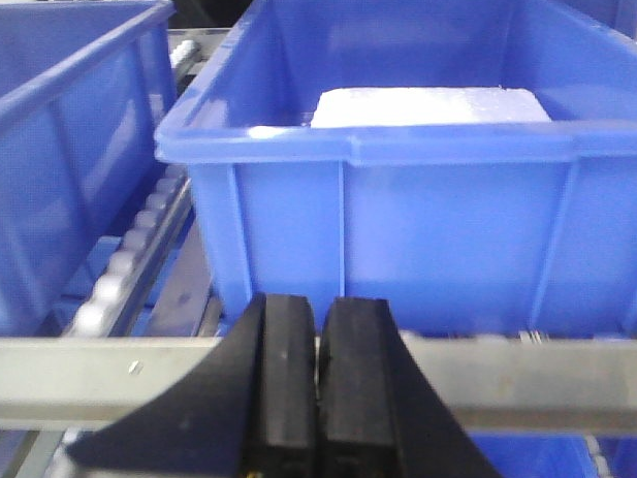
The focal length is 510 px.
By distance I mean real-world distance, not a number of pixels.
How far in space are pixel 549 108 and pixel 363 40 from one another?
27.2 cm

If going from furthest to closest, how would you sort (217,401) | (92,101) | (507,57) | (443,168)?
(507,57) > (92,101) > (443,168) > (217,401)

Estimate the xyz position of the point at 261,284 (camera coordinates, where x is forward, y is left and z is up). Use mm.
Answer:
(383, 43, -34)

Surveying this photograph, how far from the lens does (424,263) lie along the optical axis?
369 millimetres

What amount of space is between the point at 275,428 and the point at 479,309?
0.332 m

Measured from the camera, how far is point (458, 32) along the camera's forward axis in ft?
2.277

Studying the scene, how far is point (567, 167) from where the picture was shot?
0.323 m

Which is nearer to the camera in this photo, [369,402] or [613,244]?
[369,402]

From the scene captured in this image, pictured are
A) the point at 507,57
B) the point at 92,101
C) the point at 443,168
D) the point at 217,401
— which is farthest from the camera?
the point at 507,57

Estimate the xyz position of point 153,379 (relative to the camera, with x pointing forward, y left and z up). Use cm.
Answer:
(38.5, 12.4, -10.5)

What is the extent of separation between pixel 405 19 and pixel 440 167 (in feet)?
1.457

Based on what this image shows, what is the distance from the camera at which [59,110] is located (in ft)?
1.355

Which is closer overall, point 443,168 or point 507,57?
point 443,168

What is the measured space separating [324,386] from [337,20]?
682 mm

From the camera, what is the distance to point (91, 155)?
468 mm

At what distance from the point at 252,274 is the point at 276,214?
56 mm

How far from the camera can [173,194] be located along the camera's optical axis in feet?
1.869

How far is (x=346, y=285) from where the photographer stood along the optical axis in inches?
14.99

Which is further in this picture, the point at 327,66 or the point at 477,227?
the point at 327,66

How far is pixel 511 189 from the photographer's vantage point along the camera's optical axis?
33.2 cm

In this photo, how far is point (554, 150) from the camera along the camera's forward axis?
0.990ft

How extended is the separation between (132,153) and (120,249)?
0.114 m

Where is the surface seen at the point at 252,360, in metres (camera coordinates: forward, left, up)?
(0.087, 0.011, -0.021)
